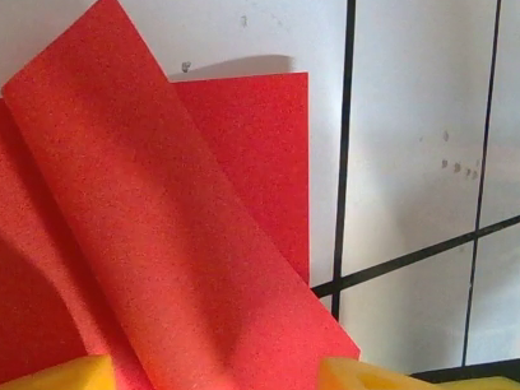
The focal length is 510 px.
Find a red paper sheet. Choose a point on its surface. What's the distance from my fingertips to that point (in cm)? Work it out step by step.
Where the fingertips would meet: pixel (213, 381), depth ≈ 9.4 cm
Red paper sheet: pixel (228, 334), depth ≈ 10.0 cm
Forward = object depth - fingertip depth = 10.0 - 9.4 = 0.6 cm
Right of the fingertips ≈ 0.3 cm
Down from the fingertips ≈ -0.7 cm
Straight-line distance = √(forward² + right² + down²) = √(0.6² + 0.3² + (-0.7)²) = 1.0 cm
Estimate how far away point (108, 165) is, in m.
0.083
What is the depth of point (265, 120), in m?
0.114
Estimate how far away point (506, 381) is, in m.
0.139
